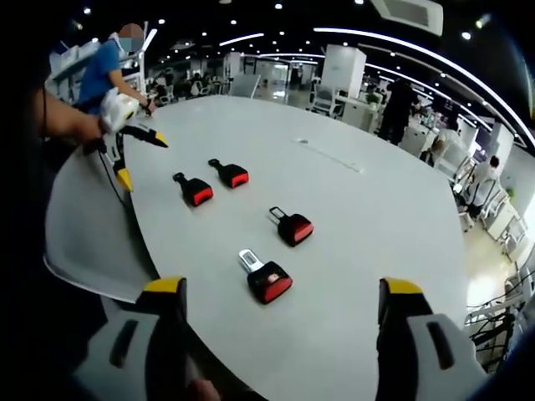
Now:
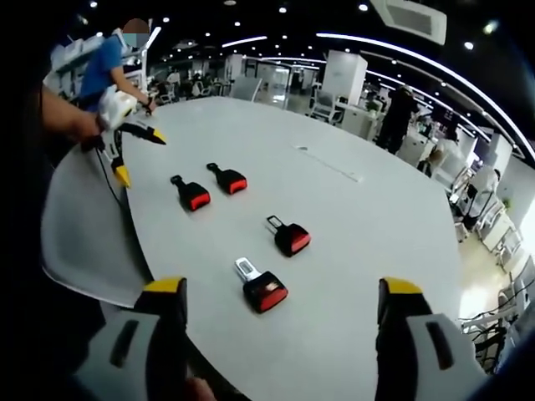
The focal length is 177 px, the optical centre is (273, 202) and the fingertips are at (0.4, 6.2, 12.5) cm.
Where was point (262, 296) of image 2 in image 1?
[266, 286]
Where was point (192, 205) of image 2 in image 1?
[195, 201]
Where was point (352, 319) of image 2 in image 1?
[356, 309]
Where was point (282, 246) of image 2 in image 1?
[285, 236]
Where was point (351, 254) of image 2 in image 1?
[354, 244]
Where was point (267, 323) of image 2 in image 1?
[272, 314]
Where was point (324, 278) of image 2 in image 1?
[328, 267]
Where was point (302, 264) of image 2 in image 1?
[305, 253]
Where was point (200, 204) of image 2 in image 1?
[202, 199]
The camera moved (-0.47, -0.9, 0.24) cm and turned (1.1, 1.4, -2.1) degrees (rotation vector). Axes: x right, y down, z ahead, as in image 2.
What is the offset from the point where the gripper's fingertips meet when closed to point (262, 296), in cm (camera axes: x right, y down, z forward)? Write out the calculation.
Match in image 1: (266, 286)
Lens distortion: small
Corrected for the turn = (266, 286) rotated by (-1.1, -1.4, 2.1) degrees = (258, 290)
Disparity in y = 290 − 296 = -6 px, too small to triangulate
Estimated depth ≈ 20.8 cm
Right of the camera ≈ -1.4 cm
Down from the camera ≈ 12.3 cm
From the fingertips = (right, down, depth) − fingertips = (-1.4, 12.3, 20.8) − (0.4, 6.2, 12.5) = (-1.8, 6.1, 8.3) cm
If I closed now, would that point be between the fingertips? no
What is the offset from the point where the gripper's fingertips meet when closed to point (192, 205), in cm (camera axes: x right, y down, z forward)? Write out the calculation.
Match in image 1: (195, 201)
Lens distortion: small
Corrected for the turn = (195, 201) rotated by (-1.1, -1.4, 2.1) degrees = (190, 201)
Disparity in y = 201 − 205 = -4 px, too small to triangulate
Estimated depth ≈ 32.4 cm
Right of the camera ≈ -16.0 cm
Down from the camera ≈ 0.6 cm
From the fingertips = (right, down, depth) − fingertips = (-16.0, 0.6, 32.4) − (0.4, 6.2, 12.5) = (-16.4, -5.6, 19.9) cm
If I closed now, would that point be between the fingertips? no
